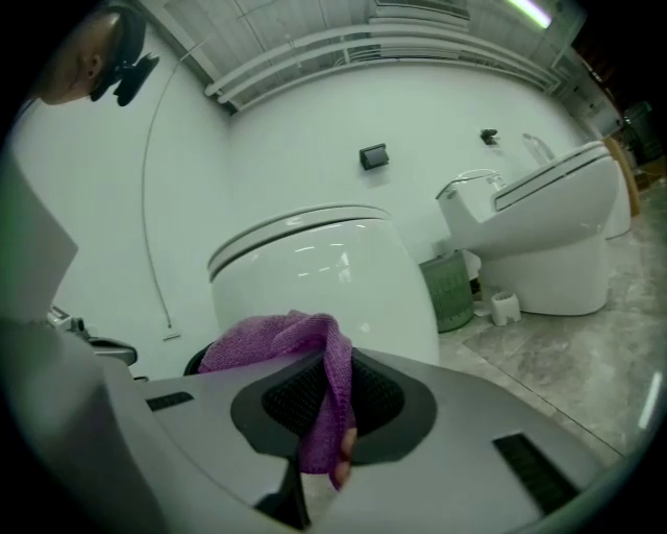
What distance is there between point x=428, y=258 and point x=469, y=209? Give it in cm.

39.7 cm or so.

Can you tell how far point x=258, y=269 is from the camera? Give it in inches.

Around 5.4 in.

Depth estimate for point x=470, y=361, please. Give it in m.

That's 0.340 m.

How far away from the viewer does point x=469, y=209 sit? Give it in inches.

Roughly 20.4 in.

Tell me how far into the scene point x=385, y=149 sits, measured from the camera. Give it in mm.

I'd estimate 851 mm.

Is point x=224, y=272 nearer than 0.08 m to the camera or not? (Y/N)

N.

